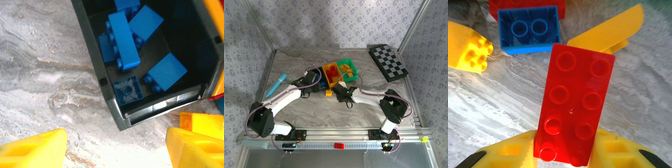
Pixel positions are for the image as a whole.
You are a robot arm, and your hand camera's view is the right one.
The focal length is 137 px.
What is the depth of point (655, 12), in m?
0.136
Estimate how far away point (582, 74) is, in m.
0.070
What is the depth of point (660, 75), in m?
0.135
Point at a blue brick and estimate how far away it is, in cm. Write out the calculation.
Pixel: (528, 29)
Edge pixels: (499, 32), (559, 27)
Apparent size = sqrt((559 - 499)**2 + (32 - 27)**2) = 60 px
Actual size ~ 4.8 cm
Depth = focal length * actual size / apparent size = 137 * 4.8 / 60 = 11.0 cm
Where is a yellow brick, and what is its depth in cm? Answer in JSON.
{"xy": [467, 47], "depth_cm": 10.1}
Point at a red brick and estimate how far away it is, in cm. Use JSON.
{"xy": [575, 101], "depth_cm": 7.2}
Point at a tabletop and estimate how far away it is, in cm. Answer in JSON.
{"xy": [490, 105], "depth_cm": 12.9}
